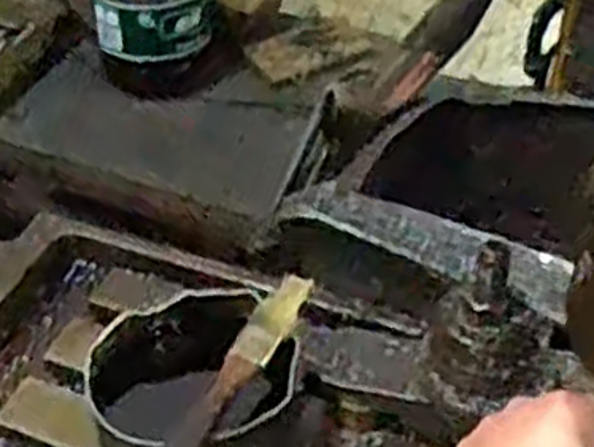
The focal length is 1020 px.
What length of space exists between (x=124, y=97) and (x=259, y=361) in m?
1.074

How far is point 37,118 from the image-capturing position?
154.0cm

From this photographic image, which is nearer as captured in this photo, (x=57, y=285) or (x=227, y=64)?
(x=57, y=285)

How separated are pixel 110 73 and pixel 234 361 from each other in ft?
3.527

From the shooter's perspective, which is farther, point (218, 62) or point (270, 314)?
point (218, 62)

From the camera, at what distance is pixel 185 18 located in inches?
59.81

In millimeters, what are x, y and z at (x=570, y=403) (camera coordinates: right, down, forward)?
(119, 78, 453)

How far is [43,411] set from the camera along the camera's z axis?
22.50 inches

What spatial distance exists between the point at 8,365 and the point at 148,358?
0.119m

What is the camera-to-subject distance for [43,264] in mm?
669

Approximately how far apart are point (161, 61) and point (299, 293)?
41.01 inches

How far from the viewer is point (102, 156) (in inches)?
60.29

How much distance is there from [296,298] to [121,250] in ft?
0.688

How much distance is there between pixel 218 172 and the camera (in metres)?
1.583

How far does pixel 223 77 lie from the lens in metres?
1.561

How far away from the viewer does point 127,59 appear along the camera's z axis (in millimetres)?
1499

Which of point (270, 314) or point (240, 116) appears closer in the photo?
point (270, 314)

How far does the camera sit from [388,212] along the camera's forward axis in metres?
0.655

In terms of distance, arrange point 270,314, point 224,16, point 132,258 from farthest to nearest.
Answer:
point 224,16
point 132,258
point 270,314

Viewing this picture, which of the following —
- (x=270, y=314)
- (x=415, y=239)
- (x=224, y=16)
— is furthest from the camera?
(x=224, y=16)

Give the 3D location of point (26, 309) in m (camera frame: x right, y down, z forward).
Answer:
(-0.174, 0.055, 0.647)

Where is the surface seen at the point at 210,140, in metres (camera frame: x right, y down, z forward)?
(-0.134, -0.127, 1.570)

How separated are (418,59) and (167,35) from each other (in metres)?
1.212
